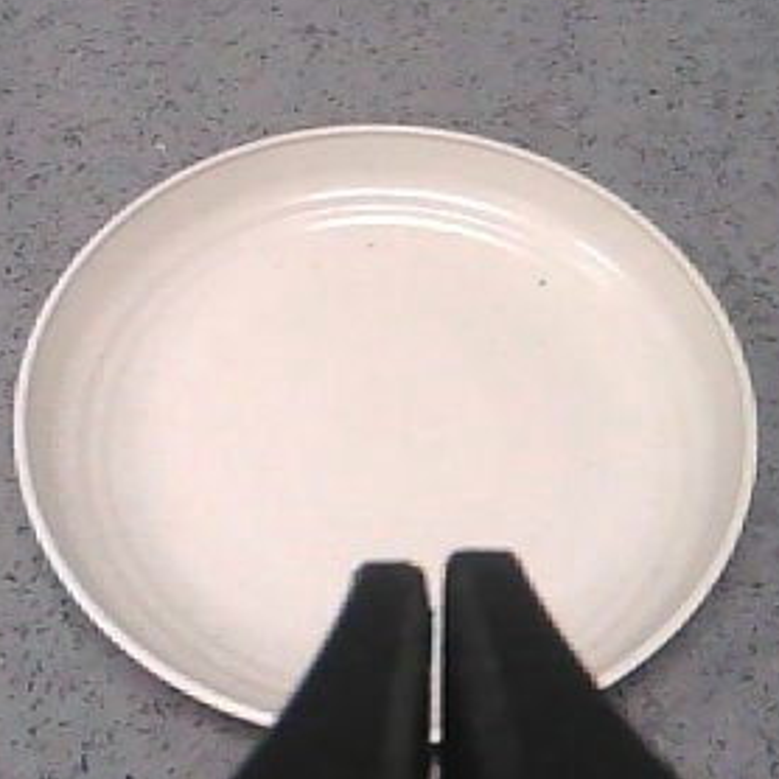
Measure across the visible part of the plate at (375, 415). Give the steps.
Real span: about 19.3 cm
Endpoints: (19, 456), (745, 373)
Span in pixels = sqrt((745 - 19)^2 + (456 - 373)^2) = 731 px
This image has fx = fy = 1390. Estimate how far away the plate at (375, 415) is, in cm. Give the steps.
Distance = focal length * real span / span in pixels = 1390 * 19.3 / 731 = 36.7 cm
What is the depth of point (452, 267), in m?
0.421
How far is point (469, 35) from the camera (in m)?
0.507
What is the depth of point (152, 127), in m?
0.466
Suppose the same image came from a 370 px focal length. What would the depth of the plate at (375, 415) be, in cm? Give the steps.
Distance = focal length * real span / span in pixels = 370 * 19.3 / 731 = 9.8 cm
